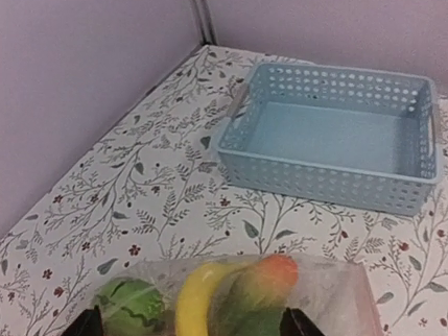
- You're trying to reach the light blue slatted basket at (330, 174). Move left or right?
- right
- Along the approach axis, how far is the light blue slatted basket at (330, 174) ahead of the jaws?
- Approximately 281 millimeters.
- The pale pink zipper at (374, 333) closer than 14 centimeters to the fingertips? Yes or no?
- no
